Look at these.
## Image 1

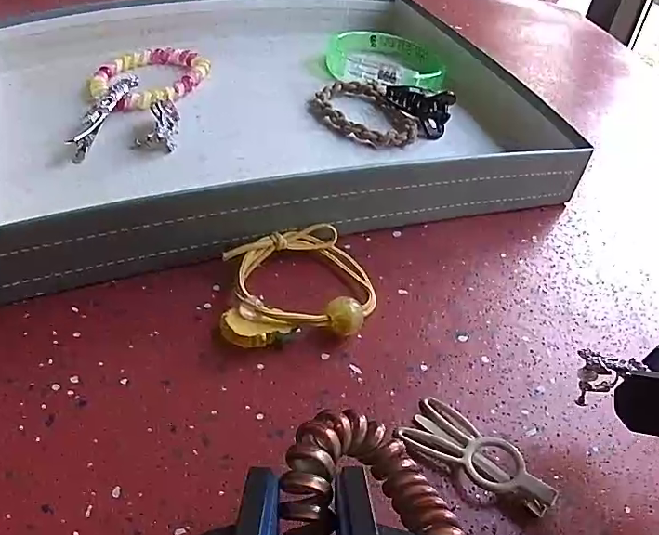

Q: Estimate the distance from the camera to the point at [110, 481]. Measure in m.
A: 0.149m
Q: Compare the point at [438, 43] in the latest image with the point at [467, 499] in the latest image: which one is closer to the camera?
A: the point at [467, 499] in the latest image
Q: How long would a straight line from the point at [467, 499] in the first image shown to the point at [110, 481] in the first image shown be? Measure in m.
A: 0.109m
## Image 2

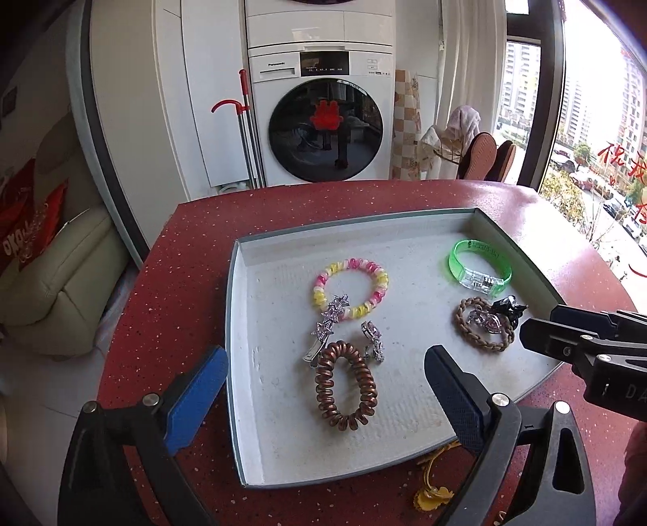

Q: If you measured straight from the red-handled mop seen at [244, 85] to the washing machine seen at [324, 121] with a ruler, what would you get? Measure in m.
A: 0.394m
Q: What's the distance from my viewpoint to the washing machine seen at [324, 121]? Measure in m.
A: 0.893m
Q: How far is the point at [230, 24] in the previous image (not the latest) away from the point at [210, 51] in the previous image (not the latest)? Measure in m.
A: 0.032m
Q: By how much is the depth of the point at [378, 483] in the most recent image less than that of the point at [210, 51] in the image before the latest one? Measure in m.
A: 0.225m
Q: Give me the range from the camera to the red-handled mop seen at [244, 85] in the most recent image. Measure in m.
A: 0.593m
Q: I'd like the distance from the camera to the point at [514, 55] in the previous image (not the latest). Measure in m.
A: 0.443m
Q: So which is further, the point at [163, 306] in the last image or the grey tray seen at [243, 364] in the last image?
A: the point at [163, 306] in the last image
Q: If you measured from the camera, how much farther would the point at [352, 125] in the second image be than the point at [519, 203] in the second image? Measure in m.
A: 0.570m
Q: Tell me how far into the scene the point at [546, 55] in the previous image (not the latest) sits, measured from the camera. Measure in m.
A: 0.461m
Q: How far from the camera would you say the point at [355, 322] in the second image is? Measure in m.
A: 0.199m
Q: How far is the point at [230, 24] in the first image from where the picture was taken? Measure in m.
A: 0.356m
